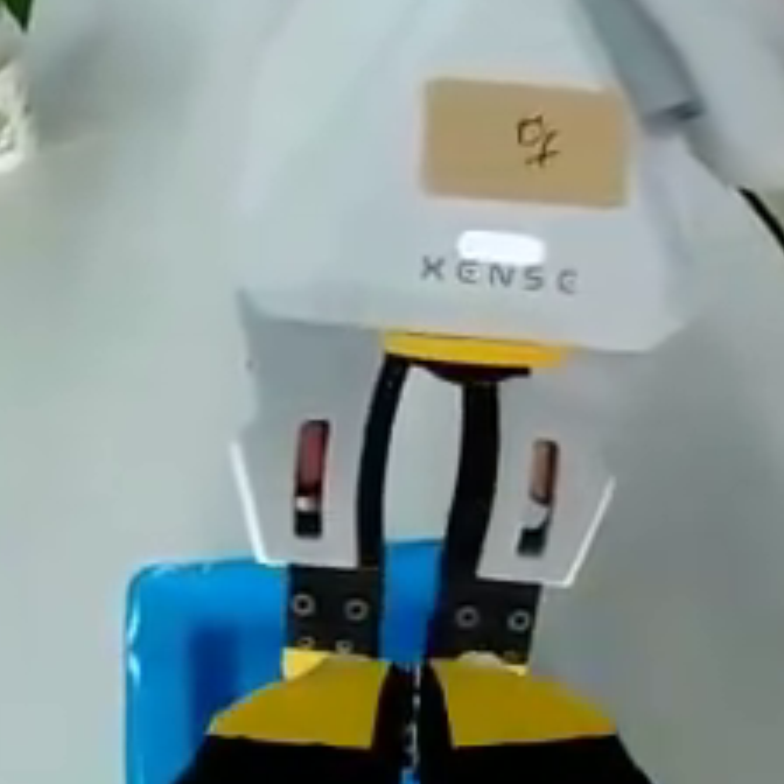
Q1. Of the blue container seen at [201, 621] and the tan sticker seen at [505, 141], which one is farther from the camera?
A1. The blue container

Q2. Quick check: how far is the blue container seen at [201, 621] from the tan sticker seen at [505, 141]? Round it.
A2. 0.24 metres

